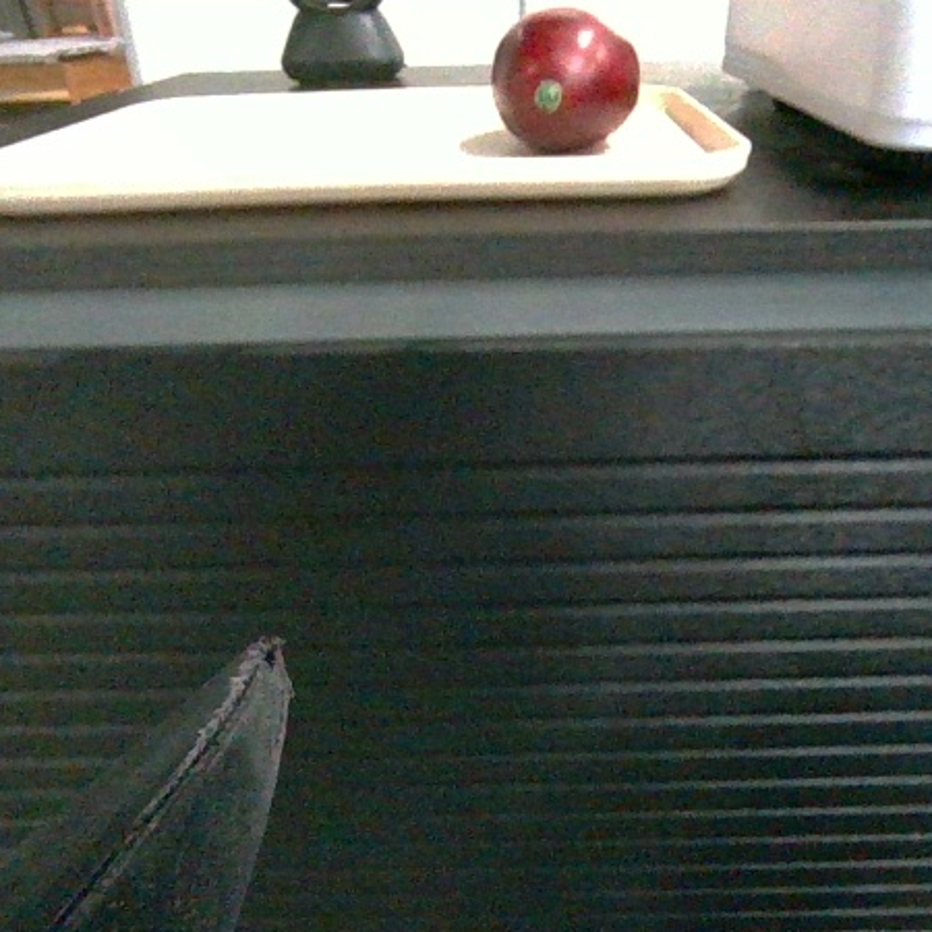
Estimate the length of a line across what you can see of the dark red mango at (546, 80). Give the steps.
Actual span: about 6.4 cm
Edge pixels: (491, 80), (641, 80)
Apparent span = 641 - 491 = 150 px
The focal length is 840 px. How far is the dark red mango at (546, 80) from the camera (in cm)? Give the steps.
Depth = focal length * actual span / apparent span = 840 * 6.4 / 150 = 35.8 cm
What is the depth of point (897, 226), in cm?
27.0
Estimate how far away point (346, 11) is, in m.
0.644
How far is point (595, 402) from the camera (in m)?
0.294
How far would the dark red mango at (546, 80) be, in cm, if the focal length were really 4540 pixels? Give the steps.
Depth = focal length * actual span / apparent span = 4540 * 6.4 / 150 = 193.7 cm
